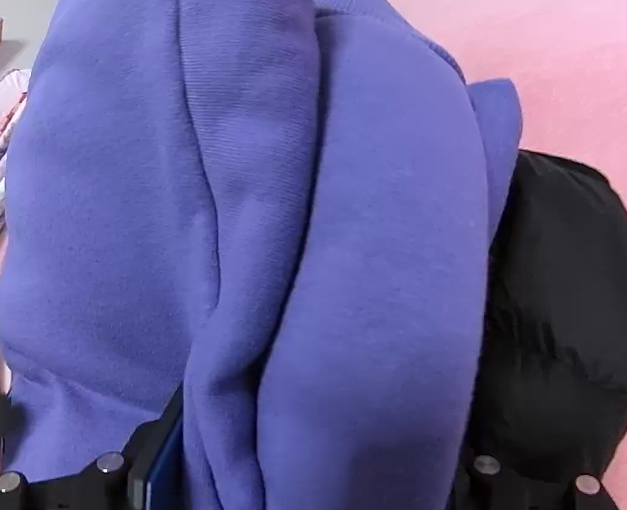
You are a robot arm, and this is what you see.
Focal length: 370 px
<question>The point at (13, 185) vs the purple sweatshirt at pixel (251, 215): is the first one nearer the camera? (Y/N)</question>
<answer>N</answer>
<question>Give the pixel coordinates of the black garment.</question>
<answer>(565, 312)</answer>
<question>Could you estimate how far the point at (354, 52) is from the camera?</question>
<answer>8.0 cm</answer>
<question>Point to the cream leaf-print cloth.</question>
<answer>I don't see the cream leaf-print cloth anywhere in the frame.</answer>
